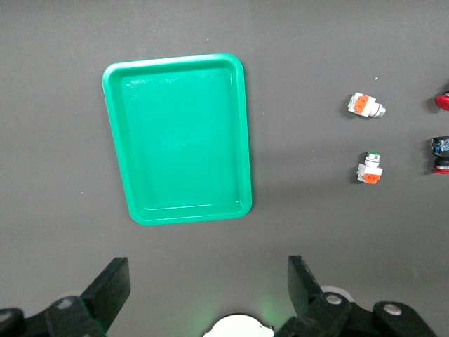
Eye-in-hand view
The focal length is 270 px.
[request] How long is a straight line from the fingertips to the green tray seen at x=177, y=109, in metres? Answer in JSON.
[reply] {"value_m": 0.432}
